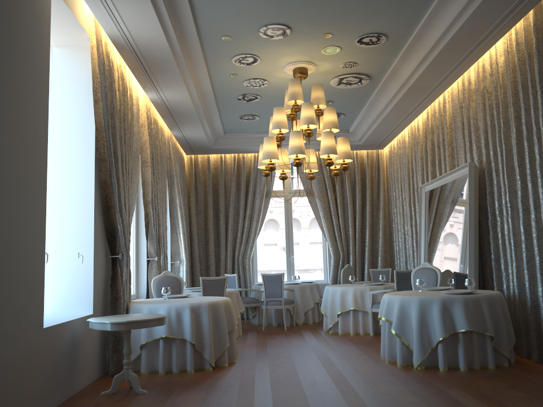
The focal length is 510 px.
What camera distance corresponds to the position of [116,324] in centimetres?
501

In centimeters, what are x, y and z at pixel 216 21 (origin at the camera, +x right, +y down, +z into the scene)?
(-69, -229, 634)

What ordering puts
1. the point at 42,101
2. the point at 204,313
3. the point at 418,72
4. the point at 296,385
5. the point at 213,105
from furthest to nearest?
the point at 213,105 → the point at 418,72 → the point at 204,313 → the point at 296,385 → the point at 42,101

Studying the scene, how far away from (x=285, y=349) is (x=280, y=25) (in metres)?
4.62

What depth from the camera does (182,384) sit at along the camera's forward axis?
555 centimetres

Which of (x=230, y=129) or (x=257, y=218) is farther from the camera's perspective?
(x=257, y=218)

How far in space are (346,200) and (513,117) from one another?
6494 mm

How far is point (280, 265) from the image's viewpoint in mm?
19199

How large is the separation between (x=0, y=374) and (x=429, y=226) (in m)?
7.16

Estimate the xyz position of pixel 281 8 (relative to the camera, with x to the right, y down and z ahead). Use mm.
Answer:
(117, -2347, 6085)

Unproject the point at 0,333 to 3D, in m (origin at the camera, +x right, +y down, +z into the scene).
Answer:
(-2.03, 0.97, 3.80)

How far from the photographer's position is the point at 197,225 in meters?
12.6

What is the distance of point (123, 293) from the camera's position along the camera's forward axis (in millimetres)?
6394

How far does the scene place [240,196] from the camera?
41.2 ft

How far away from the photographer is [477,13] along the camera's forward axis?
582cm

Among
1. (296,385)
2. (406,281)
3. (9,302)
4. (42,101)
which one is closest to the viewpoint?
(9,302)

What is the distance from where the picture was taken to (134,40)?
6.21 m

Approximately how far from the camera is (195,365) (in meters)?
6.33

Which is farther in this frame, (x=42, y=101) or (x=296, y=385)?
(x=296, y=385)

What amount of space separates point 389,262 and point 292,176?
7724 millimetres

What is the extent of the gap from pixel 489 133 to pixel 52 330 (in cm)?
607

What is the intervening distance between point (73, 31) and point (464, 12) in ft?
15.0

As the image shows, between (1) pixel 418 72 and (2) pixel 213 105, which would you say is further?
(2) pixel 213 105
